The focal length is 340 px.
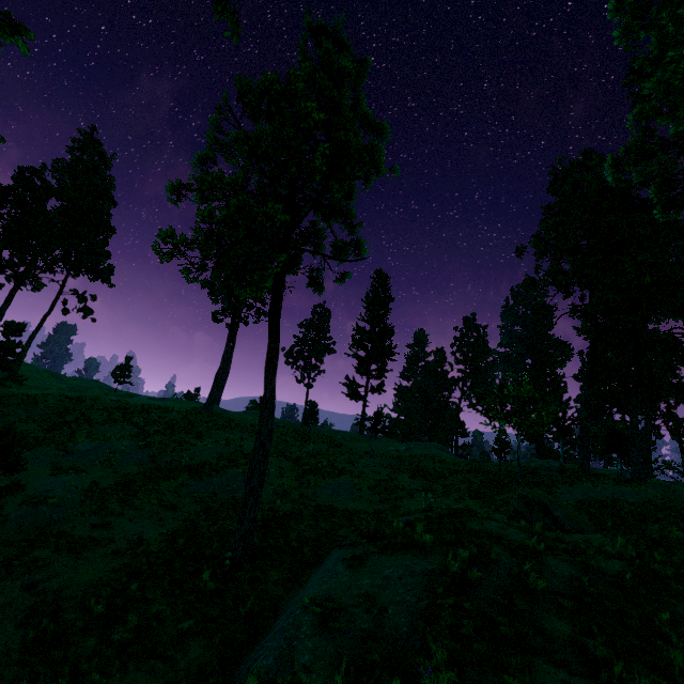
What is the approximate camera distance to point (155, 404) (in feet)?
115

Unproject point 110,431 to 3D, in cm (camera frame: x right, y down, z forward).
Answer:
(-1683, 649, 2488)

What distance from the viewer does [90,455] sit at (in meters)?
18.9

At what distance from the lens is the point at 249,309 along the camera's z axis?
175 feet

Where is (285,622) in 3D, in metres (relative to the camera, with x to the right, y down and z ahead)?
(-1.10, 5.51, 6.72)

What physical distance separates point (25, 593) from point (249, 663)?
265 inches

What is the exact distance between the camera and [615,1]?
1728 centimetres

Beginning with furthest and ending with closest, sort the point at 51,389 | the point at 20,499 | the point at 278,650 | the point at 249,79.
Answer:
the point at 51,389 > the point at 20,499 > the point at 249,79 > the point at 278,650

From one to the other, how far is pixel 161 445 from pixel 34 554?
39.6ft

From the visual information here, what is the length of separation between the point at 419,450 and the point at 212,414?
2296 cm

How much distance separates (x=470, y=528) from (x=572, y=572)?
2437 millimetres

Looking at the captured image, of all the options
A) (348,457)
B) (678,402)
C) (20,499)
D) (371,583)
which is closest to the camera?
(371,583)

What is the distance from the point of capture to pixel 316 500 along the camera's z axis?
1844cm

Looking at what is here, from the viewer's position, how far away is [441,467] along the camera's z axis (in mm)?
29328

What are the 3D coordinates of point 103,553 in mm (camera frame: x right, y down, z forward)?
(-7721, 6823, 11055)

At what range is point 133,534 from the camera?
1279cm

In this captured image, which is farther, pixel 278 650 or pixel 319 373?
pixel 319 373

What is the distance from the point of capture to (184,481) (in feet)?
60.0

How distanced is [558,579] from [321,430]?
112 feet

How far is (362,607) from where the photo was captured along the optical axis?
6.74m

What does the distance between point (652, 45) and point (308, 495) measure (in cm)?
2600

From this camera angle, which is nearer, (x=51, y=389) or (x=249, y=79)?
(x=249, y=79)

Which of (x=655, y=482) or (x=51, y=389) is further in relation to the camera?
(x=51, y=389)
